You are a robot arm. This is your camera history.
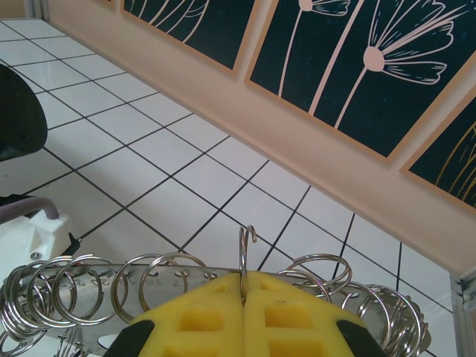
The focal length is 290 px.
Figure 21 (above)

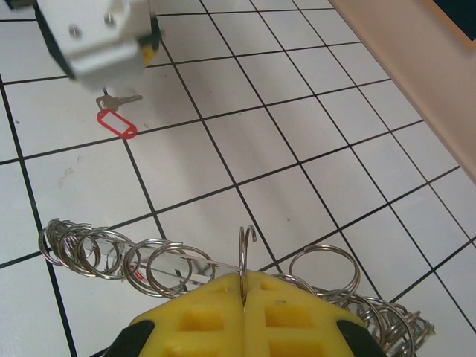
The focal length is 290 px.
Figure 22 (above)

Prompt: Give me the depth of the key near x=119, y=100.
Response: approximately 0.354m

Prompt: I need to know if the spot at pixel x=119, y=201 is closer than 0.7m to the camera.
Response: yep

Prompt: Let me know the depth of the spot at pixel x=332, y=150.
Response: approximately 0.424m

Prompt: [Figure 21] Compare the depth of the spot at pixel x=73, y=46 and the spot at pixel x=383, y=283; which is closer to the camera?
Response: the spot at pixel x=383, y=283

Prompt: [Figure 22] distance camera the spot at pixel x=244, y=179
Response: approximately 0.357m

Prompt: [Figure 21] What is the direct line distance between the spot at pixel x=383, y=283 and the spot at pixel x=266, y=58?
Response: approximately 0.448m

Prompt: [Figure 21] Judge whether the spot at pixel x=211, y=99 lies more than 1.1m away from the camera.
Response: nope

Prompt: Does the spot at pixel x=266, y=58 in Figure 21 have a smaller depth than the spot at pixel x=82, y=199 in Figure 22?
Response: nope

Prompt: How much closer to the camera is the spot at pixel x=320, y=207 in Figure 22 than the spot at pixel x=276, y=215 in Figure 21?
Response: 0.127m

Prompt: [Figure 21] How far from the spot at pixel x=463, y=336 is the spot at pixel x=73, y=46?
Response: approximately 0.965m

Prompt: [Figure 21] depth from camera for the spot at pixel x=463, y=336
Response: approximately 0.446m

